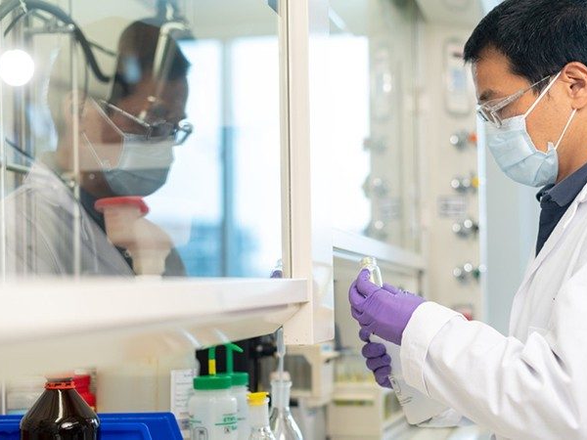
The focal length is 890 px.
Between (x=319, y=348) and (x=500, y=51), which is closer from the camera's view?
(x=500, y=51)

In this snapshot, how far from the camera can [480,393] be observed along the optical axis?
49.3 inches

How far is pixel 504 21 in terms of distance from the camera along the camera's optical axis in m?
1.53

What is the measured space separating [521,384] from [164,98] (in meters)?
0.72

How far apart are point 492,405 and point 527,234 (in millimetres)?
2311

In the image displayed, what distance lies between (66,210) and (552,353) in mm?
693

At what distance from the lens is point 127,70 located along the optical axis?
4.86 ft

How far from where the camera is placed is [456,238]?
3213mm

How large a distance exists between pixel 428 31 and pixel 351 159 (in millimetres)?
1098

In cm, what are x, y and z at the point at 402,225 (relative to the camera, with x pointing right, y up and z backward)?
(37, -2, -303)

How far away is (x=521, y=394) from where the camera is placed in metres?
1.22

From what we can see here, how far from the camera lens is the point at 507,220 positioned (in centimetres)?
338

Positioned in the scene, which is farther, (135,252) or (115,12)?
(115,12)

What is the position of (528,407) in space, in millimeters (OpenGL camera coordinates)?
(327, -260, -1224)

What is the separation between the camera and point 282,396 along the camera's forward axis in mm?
1658

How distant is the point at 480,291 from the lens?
3166 millimetres

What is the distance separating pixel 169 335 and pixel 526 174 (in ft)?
3.61

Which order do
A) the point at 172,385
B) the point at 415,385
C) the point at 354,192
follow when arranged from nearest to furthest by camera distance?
1. the point at 415,385
2. the point at 172,385
3. the point at 354,192

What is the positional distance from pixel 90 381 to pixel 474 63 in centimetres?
91

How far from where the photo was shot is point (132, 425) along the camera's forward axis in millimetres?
1196

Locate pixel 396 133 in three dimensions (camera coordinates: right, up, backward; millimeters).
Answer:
(348, 292, -2984)

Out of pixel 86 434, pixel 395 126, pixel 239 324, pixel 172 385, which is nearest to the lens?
pixel 239 324

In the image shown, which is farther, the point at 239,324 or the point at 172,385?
the point at 172,385
